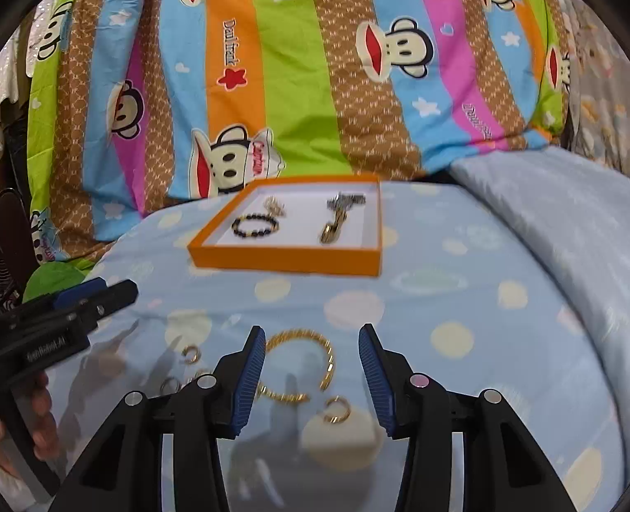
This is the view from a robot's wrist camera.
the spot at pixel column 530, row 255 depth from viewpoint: 22.4 cm
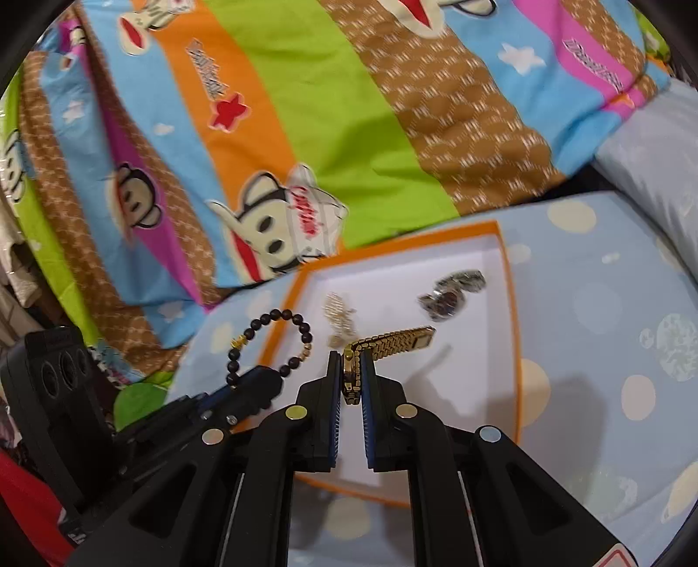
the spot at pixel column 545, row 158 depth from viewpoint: 19.4 cm
